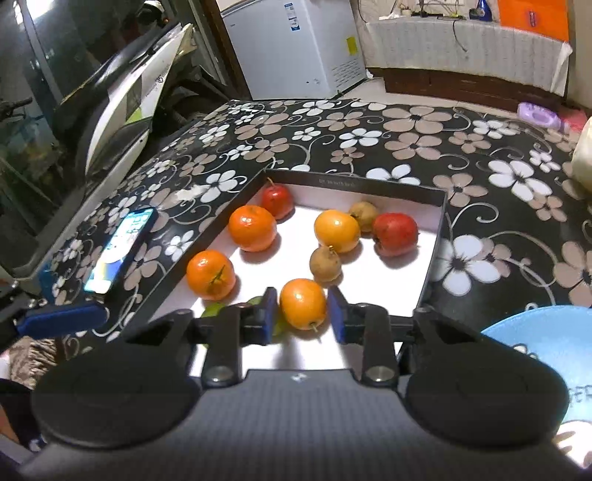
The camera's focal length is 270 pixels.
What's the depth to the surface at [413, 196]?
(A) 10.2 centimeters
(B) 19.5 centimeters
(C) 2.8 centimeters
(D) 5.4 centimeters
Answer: B
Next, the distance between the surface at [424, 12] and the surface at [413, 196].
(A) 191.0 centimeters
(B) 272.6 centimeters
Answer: A
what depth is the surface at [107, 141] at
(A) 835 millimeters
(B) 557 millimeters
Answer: A
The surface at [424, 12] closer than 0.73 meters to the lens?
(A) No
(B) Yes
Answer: A
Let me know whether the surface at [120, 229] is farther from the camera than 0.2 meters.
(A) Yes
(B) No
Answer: A
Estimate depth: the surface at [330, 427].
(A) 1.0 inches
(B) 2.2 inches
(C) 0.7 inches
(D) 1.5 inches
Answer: D
